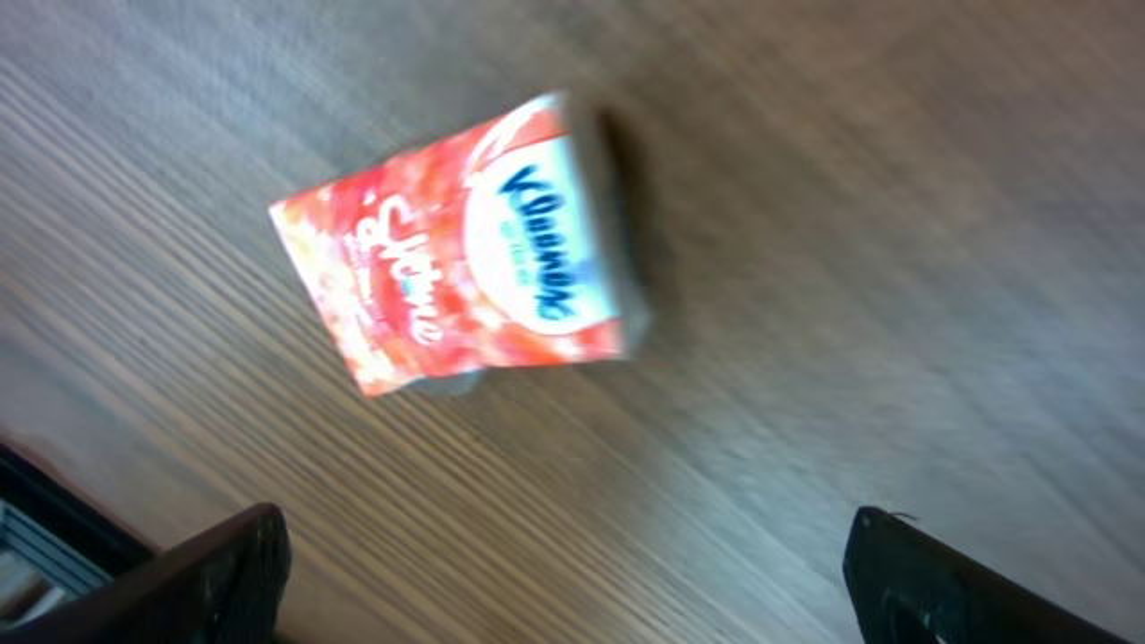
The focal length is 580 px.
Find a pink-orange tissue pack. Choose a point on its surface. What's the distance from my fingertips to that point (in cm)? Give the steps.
Where the fingertips would meet: pixel (565, 533), depth ≈ 9.5 cm
Pink-orange tissue pack: pixel (458, 258), depth ≈ 11.4 cm
Forward = object depth − fingertip depth = 11.4 − 9.5 = 1.9 cm
Right of the fingertips ≈ -2.1 cm
Down from the fingertips ≈ -4.7 cm
Distance = √(forward² + right² + down²) = √(1.9² + (-2.1)² + (-4.7)²) = 5.5 cm
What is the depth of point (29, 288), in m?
0.221
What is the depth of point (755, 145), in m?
0.119
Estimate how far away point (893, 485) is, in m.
0.147
